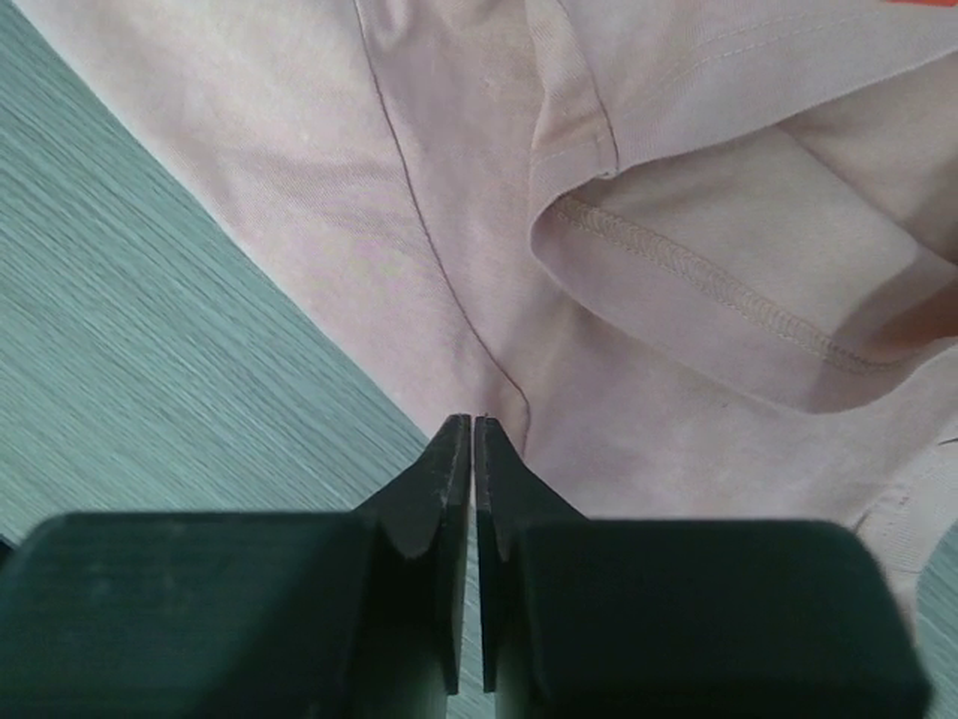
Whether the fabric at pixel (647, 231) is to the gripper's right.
yes
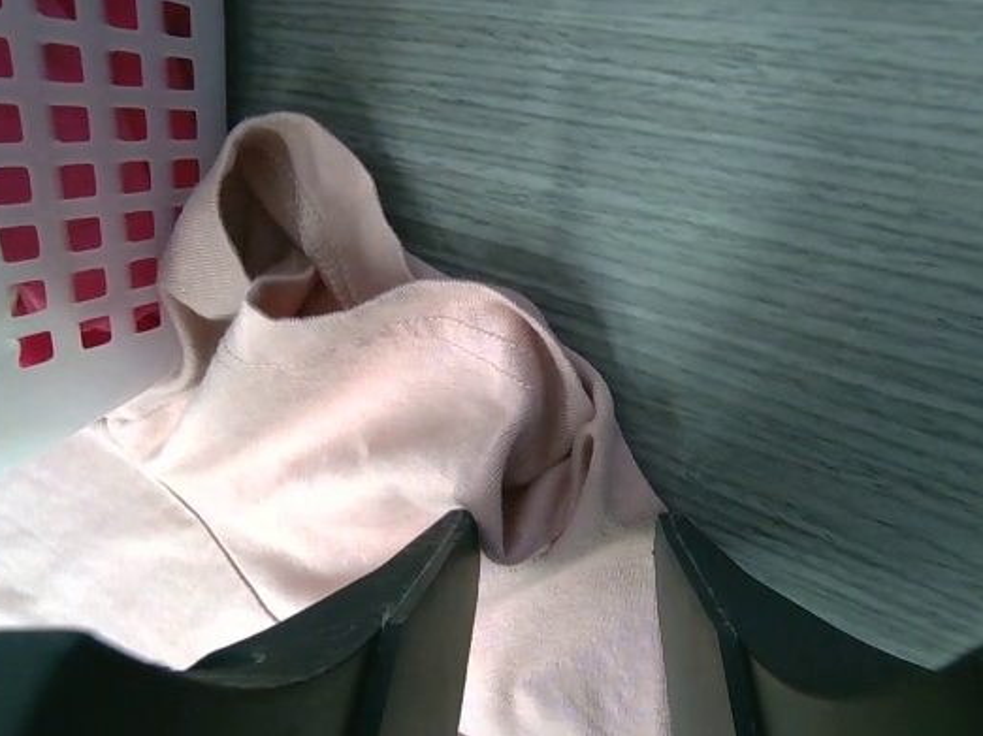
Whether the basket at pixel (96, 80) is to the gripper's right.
no
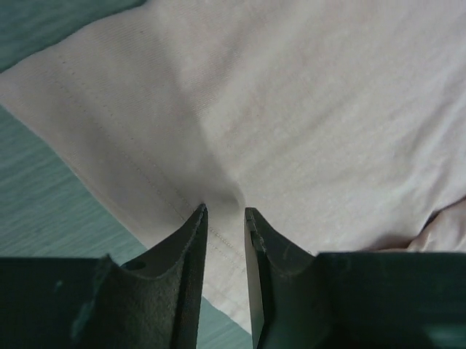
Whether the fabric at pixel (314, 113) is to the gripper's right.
yes
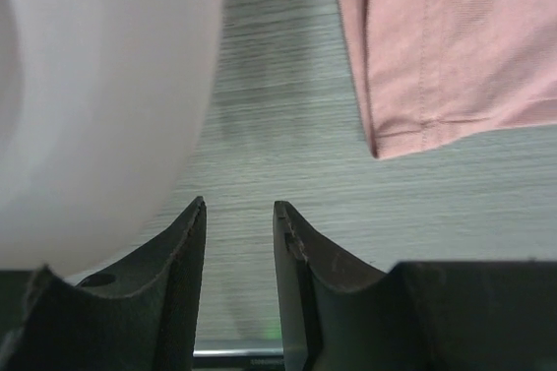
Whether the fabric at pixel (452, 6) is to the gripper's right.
yes
